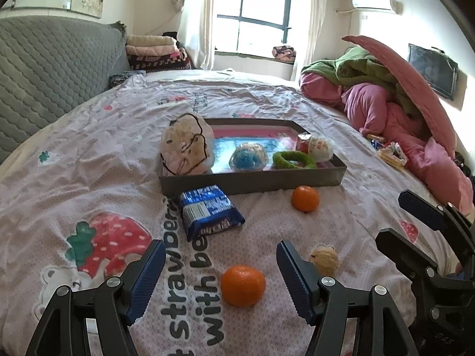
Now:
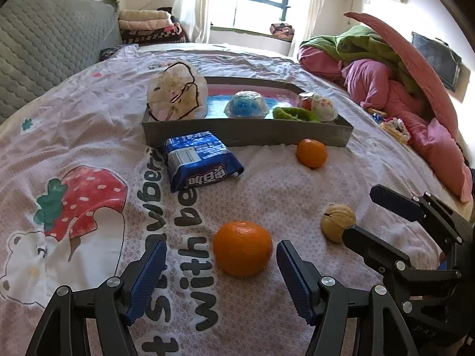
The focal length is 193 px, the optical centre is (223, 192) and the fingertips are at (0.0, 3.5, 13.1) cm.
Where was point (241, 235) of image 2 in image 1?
[242, 275]
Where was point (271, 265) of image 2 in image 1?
[265, 298]
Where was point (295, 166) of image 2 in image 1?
[289, 212]
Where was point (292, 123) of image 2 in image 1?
[289, 171]
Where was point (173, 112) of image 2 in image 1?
[184, 163]
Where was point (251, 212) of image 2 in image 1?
[250, 256]
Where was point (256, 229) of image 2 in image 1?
[253, 271]
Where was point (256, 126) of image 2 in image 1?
[257, 177]
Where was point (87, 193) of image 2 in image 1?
[116, 238]
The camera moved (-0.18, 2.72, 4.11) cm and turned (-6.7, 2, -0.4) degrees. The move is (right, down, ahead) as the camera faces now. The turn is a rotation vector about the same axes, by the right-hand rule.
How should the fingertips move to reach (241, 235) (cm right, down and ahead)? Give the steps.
In image 1: (242, 275)
Lens distortion: too large to triangulate
Depth by eye ~ 11.6 cm
Right of the camera ~ 1.2 cm
Down from the camera ~ 2.7 cm
Offset = (right, down, depth) - fingertips = (1.2, 2.7, 11.6) - (0.0, 3.5, 13.1) = (1.2, -0.8, -1.5) cm
Between the fingers? maybe
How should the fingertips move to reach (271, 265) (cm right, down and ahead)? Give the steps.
In image 1: (265, 298)
Lens distortion: too large to triangulate
Depth by eye ~ 12.6 cm
Right of the camera ~ 3.4 cm
Down from the camera ~ 5.2 cm
Offset = (right, down, depth) - fingertips = (3.4, 5.2, 12.6) - (0.0, 3.5, 13.1) = (3.4, 1.7, -0.5) cm
Between the fingers? maybe
